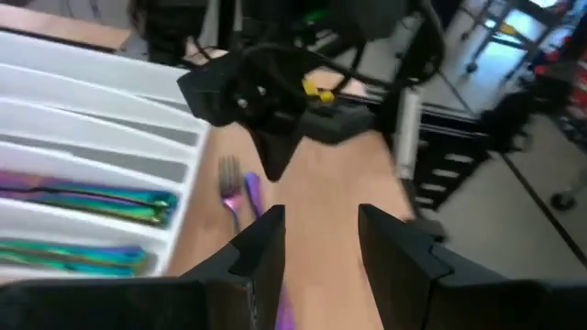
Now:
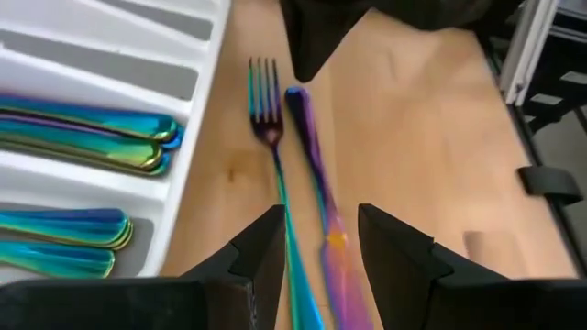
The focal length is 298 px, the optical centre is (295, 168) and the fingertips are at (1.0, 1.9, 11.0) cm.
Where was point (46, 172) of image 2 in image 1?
[91, 222]
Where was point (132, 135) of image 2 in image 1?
[145, 203]
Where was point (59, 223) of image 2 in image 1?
[98, 252]
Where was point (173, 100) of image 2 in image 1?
[172, 182]
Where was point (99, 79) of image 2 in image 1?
[125, 170]
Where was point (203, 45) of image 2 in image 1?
[191, 148]
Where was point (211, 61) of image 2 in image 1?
[196, 159]
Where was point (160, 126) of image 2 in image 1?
[163, 197]
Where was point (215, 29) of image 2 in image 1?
[198, 139]
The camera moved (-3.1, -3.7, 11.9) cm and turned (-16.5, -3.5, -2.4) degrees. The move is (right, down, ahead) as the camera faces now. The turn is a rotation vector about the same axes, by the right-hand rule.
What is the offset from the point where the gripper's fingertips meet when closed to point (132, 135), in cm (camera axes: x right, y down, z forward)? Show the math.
Same point in image 1: (145, 203)
Lens distortion: small
Corrected for the turn = (145, 203) rotated by (16.5, 3.5, 2.4) degrees = (166, 111)
Disparity in x = 166 - 132 = 34 px
Pixels from centre = 166 - 295 = -129 px
Depth = (focal length * move right - pixels from centre * move ahead) / disparity = (298 * (-3.1) - (-129) * 11.9) / 34 = (-923.8 - (-1535.1)) / 34 = 611.3 / 34 = 18.0 cm
Right of the camera = (x - centre x) * depth / focal length = (132 - 295) * 18.0 / 298 = -9.8 cm
Down from the camera = (y - centre y) * depth / focal length = (135 - 168) * 18.0 / 298 = -2.0 cm
From the fingertips = (right, down, depth) - fingertips = (-9.8, -2.0, 18.0) - (1.0, 1.9, 11.0) = (-10.8, -3.9, 7.0) cm
Between the fingers? no
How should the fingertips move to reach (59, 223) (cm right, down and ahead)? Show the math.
Same point in image 1: (98, 252)
Lens distortion: small
Corrected for the turn = (98, 252) rotated by (16.5, 3.5, 2.4) degrees = (128, 155)
Disparity in x = 128 - 59 = 69 px
Pixels from centre = 128 - 295 = -167 px
Depth = (focal length * move right - pixels from centre * move ahead) / disparity = (298 * (-3.1) - (-167) * 11.9) / 69 = (-923.8 - (-1987.3)) / 69 = 1063.5 / 69 = 15.4 cm
Right of the camera ≈ -12.4 cm
Down from the camera ≈ 2.9 cm
From the fingertips = (right, down, depth) - fingertips = (-12.4, 2.9, 15.4) - (1.0, 1.9, 11.0) = (-13.4, 1.0, 4.4) cm
Between the fingers? no
